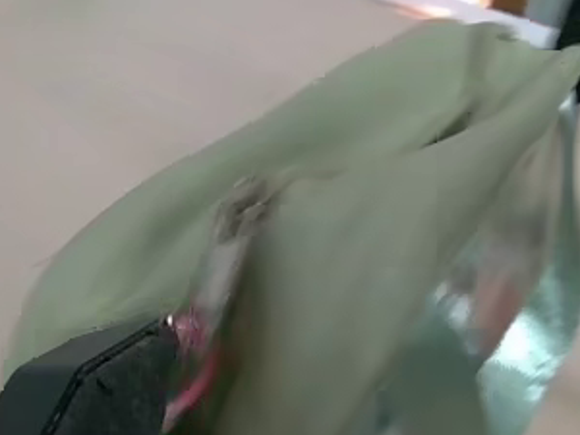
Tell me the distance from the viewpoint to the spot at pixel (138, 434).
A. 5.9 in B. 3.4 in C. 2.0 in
B
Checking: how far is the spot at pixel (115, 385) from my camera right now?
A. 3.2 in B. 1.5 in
A
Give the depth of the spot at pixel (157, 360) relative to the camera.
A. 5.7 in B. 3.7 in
B
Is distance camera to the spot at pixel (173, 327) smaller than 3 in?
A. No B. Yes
A
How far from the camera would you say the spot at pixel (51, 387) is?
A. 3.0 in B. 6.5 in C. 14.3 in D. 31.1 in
A
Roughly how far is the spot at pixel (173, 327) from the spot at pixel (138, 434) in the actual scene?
0.6 in
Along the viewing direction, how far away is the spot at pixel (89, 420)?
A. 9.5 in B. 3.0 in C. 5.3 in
B
